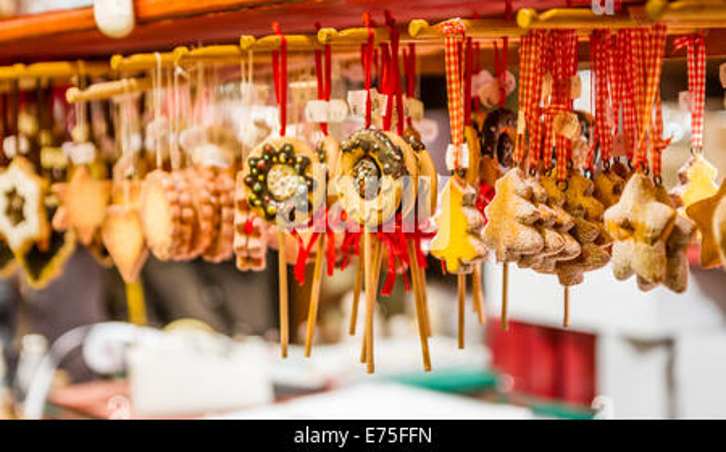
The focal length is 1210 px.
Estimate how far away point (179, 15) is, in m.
0.884
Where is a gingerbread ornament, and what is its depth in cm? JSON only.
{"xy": [125, 231], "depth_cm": 99.7}
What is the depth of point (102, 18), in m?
0.912
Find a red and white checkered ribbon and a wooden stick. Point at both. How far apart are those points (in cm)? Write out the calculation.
Red and white checkered ribbon: at (455, 83), depth ≈ 74.7 cm
Wooden stick: at (370, 297), depth ≈ 76.7 cm
Gap across the image ≈ 14.4 cm
Depth gap = 76.7 - 74.7 = 2.0 cm
Straight-line distance = √(gap across the image² + depth gap²) = √(14.4² + 2.0²) = 14.5 cm
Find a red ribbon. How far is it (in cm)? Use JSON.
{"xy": [694, 83], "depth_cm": 76.9}
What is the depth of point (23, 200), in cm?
103.6
